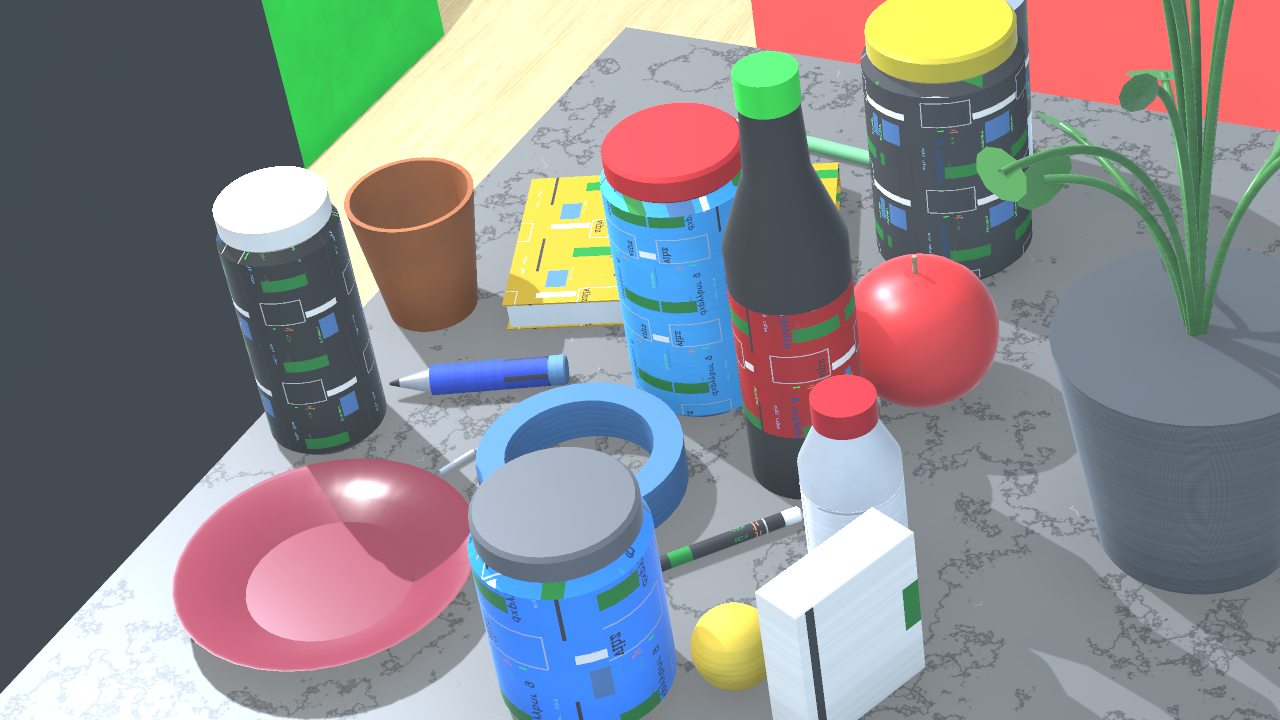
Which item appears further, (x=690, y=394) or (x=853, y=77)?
(x=853, y=77)

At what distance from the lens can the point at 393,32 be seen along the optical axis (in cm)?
318.9

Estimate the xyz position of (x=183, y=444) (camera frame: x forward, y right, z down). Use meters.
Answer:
(1.797, -0.333, 0.062)

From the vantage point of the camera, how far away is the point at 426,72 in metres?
3.233

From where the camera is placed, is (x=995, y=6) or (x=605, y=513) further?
(x=995, y=6)

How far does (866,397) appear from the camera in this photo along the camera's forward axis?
108.7 centimetres

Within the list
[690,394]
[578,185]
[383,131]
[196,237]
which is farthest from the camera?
[383,131]

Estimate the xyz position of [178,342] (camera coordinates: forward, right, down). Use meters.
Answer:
(1.768, -0.331, -0.013)

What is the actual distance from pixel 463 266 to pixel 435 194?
0.052 meters

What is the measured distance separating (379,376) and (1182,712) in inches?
18.13

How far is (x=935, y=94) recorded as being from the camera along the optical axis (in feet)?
4.141

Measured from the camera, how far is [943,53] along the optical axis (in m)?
1.257

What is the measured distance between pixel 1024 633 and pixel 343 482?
0.357 meters

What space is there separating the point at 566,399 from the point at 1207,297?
0.346 m

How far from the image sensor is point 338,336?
1252 millimetres

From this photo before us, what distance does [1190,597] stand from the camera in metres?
1.131

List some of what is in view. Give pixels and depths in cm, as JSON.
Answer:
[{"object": "jar", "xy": [675, 250], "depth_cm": 120.7}, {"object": "box", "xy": [843, 623], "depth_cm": 105.9}]

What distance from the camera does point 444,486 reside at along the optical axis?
1.236 metres
